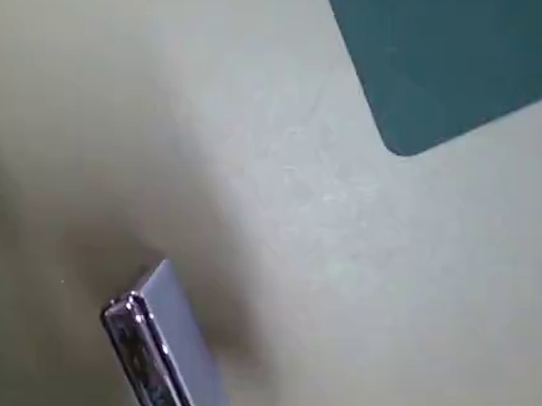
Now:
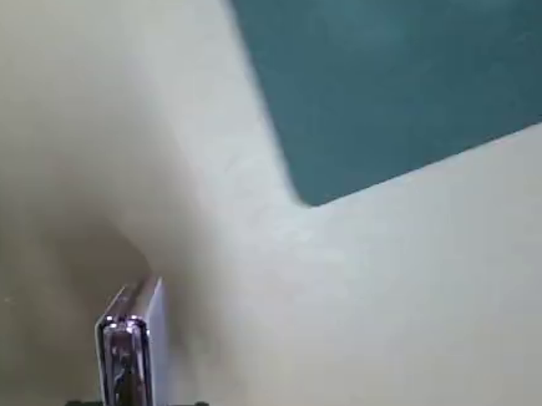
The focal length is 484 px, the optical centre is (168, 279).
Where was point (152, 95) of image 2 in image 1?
[209, 49]
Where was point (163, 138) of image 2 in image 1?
[224, 96]
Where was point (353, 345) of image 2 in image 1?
[444, 311]
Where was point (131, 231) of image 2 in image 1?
[193, 199]
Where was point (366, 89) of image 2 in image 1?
[449, 22]
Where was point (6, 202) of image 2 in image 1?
[58, 177]
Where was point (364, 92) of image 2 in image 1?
[447, 26]
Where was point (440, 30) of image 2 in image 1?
out of view
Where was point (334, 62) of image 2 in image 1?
out of view
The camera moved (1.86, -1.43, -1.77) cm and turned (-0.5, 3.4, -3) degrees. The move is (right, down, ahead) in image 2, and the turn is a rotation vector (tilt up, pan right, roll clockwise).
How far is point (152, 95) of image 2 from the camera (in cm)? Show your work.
Match in image 1: (209, 49)
Lens distortion: small
Corrected for the turn = (209, 49) rotated by (0.5, -3.4, 3) degrees = (192, 46)
Parallax in y = 46 - 95 = -49 px
Pixels from centre = 46 - 279 = -233 px
Depth = (focal length * move down - pixels from centre * move ahead) / parallax = (484 * (-1.43) - (-233) * (-1.77)) / (-49) = (-692.12 - 412.41) / (-49) = -1104.53 / (-49) = 22.5 cm
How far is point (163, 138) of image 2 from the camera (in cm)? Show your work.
Match in image 1: (224, 96)
Lens distortion: small
Corrected for the turn = (224, 96) rotated by (0.5, -3.4, 3) degrees = (205, 95)
Parallax in y = 95 - 138 = -43 px
Pixels from centre = 95 - 279 = -184 px
Depth = (focal length * move down - pixels from centre * move ahead) / parallax = (484 * (-1.43) - (-184) * (-1.77)) / (-43) = (-692.12 - 325.68) / (-43) = -1017.8 / (-43) = 23.7 cm
